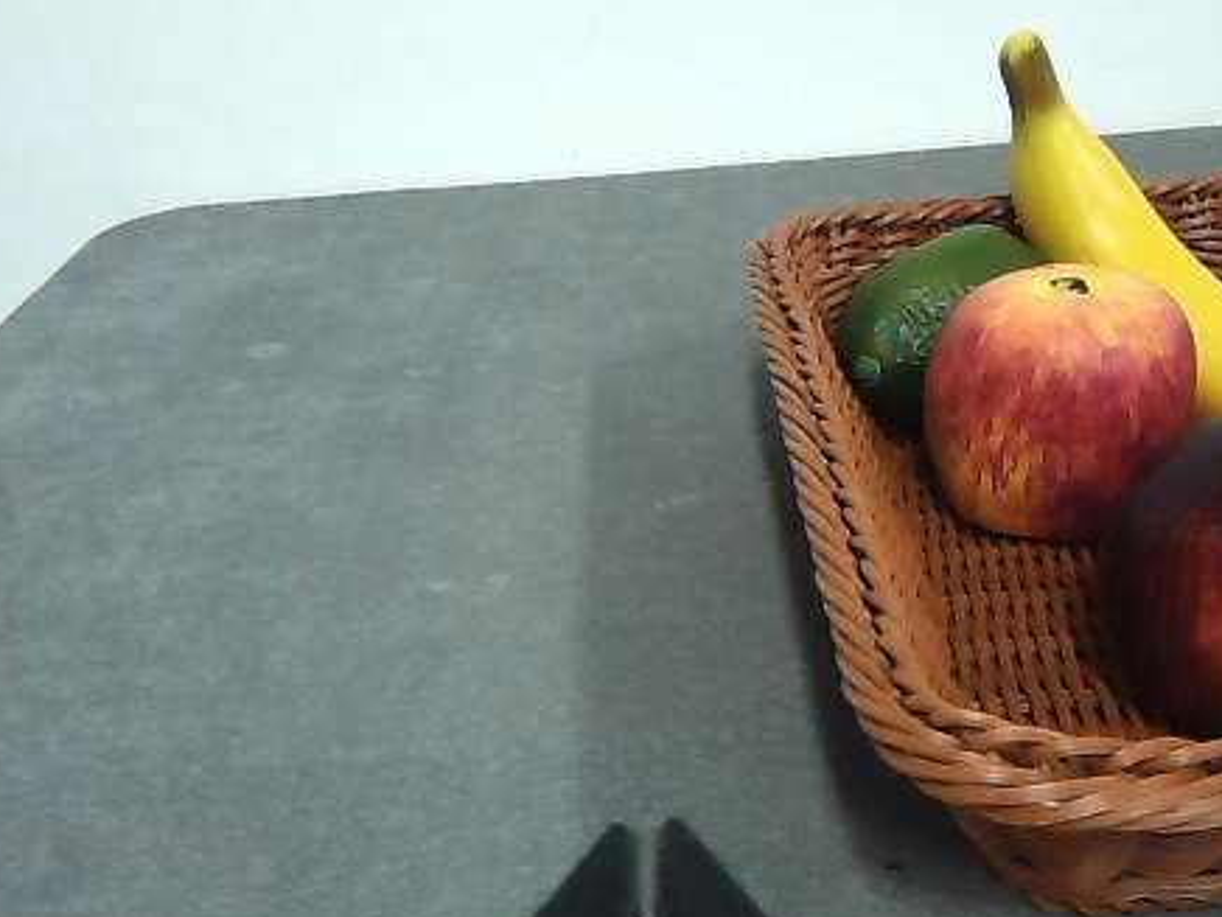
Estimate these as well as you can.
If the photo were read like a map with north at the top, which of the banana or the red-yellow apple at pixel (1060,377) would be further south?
the red-yellow apple
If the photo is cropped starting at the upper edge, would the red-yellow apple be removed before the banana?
no
